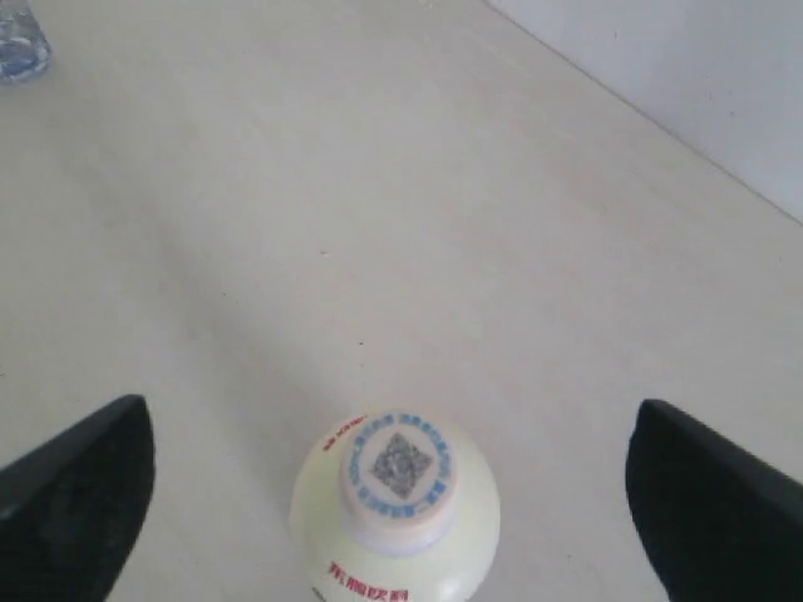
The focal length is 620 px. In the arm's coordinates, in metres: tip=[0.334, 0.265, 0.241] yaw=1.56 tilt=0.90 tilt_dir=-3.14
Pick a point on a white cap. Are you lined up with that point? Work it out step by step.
White cap: pixel (397, 464)
Where the gripper would land if it went straight down: (395, 477)
Offset right in the picture ≈ 0.000 m
Offset up in the picture ≈ 0.003 m
Picture right, in the arm's axes = (cos(yaw), sin(yaw)) = (cos(1.56), sin(1.56)) = (0.011, 1.000)
Picture up, in the arm's axes = (-sin(yaw), cos(yaw)) = (-1.000, 0.011)
Move = offset right × picture right + offset up × picture up = 0.000 × (0.011, 1.000) + 0.003 × (-1.000, 0.011) = (-0.003, 0.000) m
Target = tip + move = (0.334, 0.265) + (-0.003, 0.000) = (0.331, 0.265) m
Length of the move = √((-0.003)² + 0.000²) = 0.003 m
Lined up (within 0.02 m)? 0.003 < 0.02, so yes
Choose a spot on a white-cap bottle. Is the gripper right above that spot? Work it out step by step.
White-cap bottle: pixel (394, 514)
Where the gripper would land if it went straight down: (395, 477)
Offset right in the picture ≈ -0.001 m
Offset up in the picture ≈ -0.008 m
Picture right, in the arm's axes = (cos(yaw), sin(yaw)) = (cos(1.56), sin(1.56)) = (0.011, 1.000)
Picture up, in the arm's axes = (-sin(yaw), cos(yaw)) = (-1.000, 0.011)
Move = offset right × picture right + offset up × picture up = -0.001 × (0.011, 1.000) + (-0.008) × (-1.000, 0.011) = (0.008, -0.001) m
Target = tip + move = (0.334, 0.265) + (0.008, -0.001) = (0.342, 0.264) m
Length of the move = √(0.008² + (-0.001)²) = 0.008 m
Lined up (within 0.02 m)? 0.008 < 0.02, so yes
